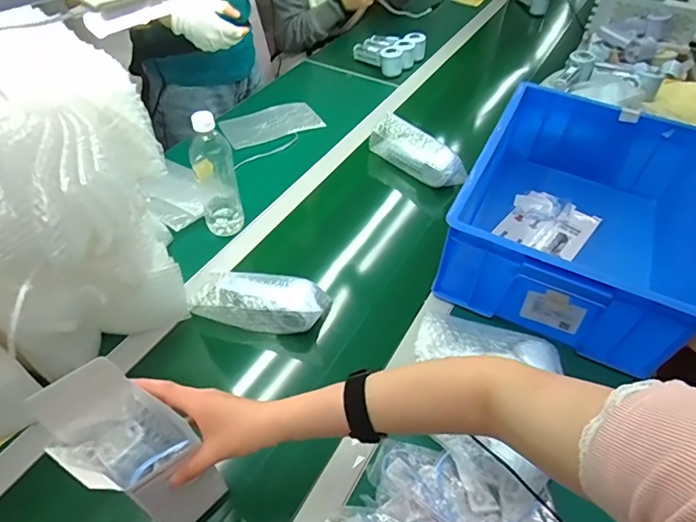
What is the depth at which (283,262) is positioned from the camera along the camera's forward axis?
1.504 metres

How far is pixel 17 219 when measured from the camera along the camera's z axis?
1.243 ft

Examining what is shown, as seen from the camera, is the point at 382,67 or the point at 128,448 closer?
the point at 128,448

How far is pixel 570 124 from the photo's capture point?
0.906 metres

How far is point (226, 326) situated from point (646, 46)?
1160mm

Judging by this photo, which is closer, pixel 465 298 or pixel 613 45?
pixel 465 298

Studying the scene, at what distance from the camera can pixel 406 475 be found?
1.816 ft

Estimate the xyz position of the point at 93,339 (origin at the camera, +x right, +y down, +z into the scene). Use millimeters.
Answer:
(-353, 110, 651)

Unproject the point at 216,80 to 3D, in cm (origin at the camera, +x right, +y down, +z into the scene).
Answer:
(-29.8, -40.9, 106.4)

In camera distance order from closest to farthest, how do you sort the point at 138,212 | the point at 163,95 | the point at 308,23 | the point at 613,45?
1. the point at 138,212
2. the point at 163,95
3. the point at 613,45
4. the point at 308,23

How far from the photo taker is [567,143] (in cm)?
93.7

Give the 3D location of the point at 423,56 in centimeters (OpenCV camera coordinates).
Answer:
(20.8, -56.5, 129.4)

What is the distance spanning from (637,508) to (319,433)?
0.274 meters

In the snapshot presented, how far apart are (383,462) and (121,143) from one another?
0.466 m

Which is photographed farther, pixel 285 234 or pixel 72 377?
pixel 285 234

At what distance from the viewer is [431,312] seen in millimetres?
695

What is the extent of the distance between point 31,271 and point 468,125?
179.9 centimetres

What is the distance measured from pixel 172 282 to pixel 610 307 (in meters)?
0.584

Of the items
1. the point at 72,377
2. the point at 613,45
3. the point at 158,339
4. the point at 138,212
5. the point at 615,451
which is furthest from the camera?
the point at 613,45

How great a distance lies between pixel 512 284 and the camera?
68.6 cm

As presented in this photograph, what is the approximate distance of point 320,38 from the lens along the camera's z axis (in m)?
1.350

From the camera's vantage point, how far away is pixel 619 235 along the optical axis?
95.7 centimetres

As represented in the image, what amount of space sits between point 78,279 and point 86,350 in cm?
16.9
